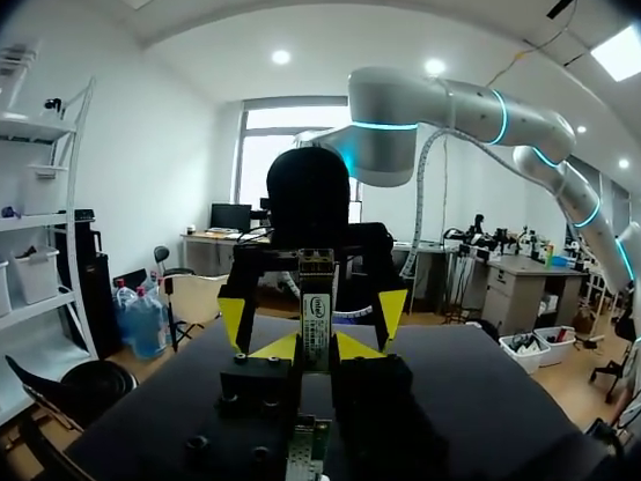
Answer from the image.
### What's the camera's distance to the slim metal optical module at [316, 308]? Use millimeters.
Depth: 102 mm.

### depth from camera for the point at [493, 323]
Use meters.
Roughly 1.517 m from the viewpoint.

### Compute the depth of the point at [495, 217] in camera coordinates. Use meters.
Roughly 2.494 m from the viewpoint.

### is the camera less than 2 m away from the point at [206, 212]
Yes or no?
No

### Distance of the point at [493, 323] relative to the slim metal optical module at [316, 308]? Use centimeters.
208.9 cm or so.

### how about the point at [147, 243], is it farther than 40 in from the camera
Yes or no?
Yes

